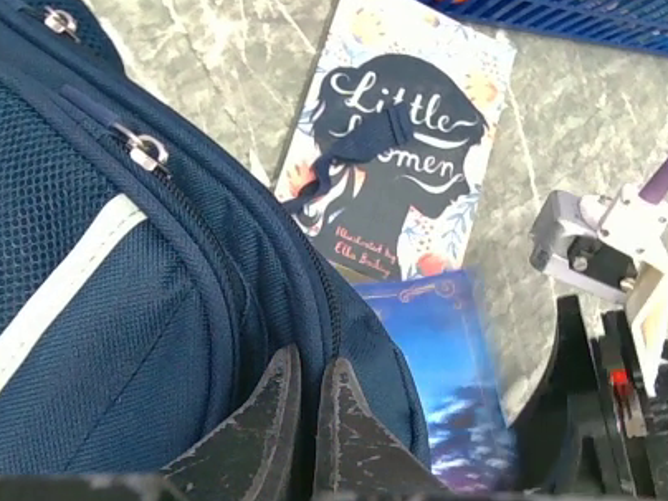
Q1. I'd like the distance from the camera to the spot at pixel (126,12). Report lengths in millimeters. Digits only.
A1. 394

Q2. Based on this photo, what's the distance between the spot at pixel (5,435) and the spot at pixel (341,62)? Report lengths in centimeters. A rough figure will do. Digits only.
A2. 32

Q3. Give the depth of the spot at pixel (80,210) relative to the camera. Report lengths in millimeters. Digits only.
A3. 162

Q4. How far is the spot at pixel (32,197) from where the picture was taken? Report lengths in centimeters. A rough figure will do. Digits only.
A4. 16

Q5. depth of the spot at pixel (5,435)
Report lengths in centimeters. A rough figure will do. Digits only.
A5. 16

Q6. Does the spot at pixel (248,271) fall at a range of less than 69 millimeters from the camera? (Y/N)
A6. N

